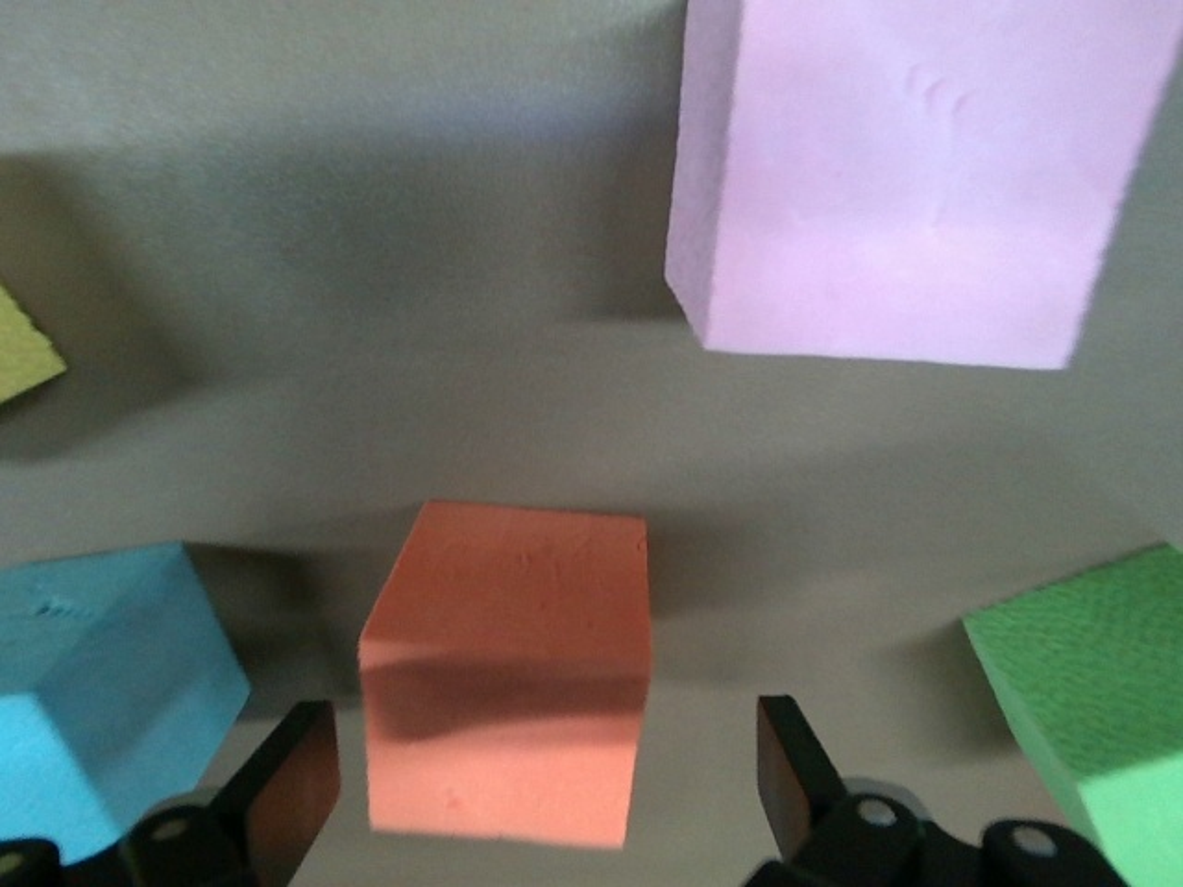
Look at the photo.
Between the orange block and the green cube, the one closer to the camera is the orange block.
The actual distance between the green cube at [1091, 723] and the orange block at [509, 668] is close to 14.2 centimeters.
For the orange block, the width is 6.0 centimeters.
